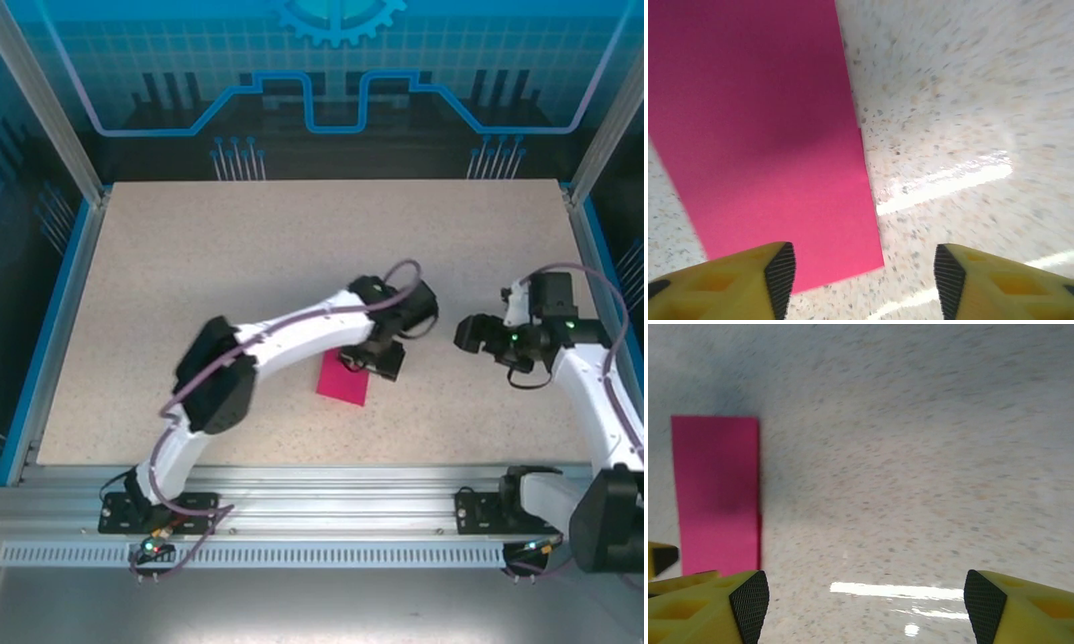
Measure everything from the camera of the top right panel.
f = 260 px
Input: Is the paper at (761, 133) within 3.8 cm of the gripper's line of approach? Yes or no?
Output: No.
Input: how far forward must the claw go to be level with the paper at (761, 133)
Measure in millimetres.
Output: 71
